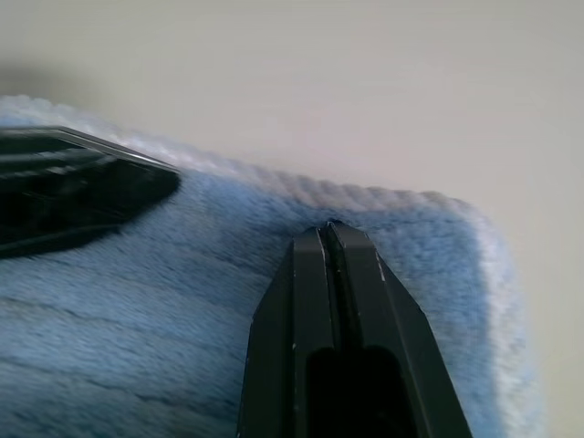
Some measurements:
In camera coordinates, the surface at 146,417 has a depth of 7.4 cm.
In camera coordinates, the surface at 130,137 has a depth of 10.6 cm.
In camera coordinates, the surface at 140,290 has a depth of 8.9 cm.
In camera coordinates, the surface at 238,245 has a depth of 9.6 cm.
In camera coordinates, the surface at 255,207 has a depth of 9.8 cm.
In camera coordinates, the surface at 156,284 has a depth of 9.1 cm.
